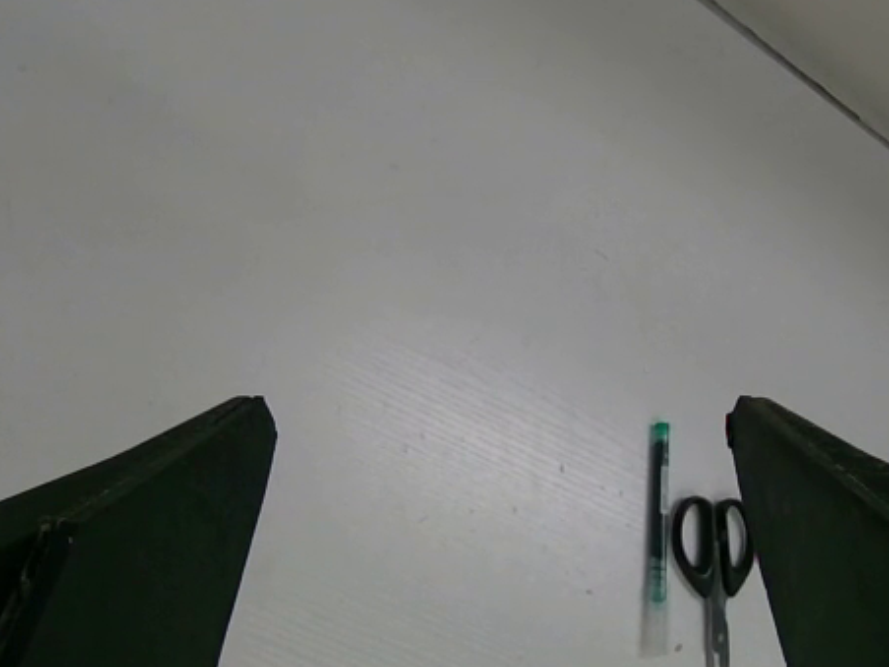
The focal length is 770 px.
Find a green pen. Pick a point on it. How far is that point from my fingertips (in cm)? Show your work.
Where the fingertips would meet: at (500, 411), depth ≈ 14.9 cm
Green pen: at (657, 445), depth ≈ 49.4 cm
Ahead = object depth - fingertip depth = 49.4 - 14.9 = 34.5 cm
Right of the fingertips ≈ 8.8 cm
Down from the fingertips ≈ 5.9 cm
Straight-line distance = sqrt(ahead^2 + right^2 + down^2) = sqrt(34.5^2 + 8.8^2 + 5.9^2) = 36.1 cm
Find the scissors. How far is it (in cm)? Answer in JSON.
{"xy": [714, 573], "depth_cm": 48.5}
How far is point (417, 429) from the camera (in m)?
0.427
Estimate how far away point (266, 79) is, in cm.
44.4
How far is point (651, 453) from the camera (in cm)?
49.3
